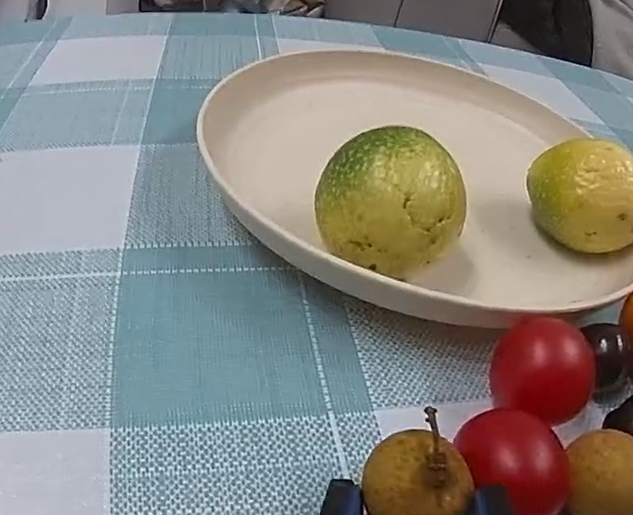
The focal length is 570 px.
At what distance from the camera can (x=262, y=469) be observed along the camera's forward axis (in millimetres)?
139

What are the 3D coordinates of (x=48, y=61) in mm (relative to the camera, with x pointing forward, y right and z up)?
(316, -170, 126)

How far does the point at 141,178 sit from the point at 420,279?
0.396 ft

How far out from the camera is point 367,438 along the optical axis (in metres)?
0.150

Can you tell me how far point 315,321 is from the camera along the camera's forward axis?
0.181m

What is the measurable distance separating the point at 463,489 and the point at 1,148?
244mm

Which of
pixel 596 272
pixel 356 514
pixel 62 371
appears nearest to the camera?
pixel 356 514

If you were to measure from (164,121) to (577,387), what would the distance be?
21.8 cm

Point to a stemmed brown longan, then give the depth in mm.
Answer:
(419, 488), 112 mm

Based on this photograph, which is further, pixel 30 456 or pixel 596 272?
pixel 596 272

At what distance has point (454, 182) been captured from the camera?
0.562 ft

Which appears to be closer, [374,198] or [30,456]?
[30,456]

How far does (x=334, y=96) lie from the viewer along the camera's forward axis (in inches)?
11.34

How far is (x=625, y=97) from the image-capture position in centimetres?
43.4

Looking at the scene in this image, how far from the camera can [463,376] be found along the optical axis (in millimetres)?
171

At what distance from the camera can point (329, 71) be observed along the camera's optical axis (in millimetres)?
291

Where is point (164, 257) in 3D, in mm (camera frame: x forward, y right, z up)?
(195, -53, 1)

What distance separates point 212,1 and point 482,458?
1.460 metres
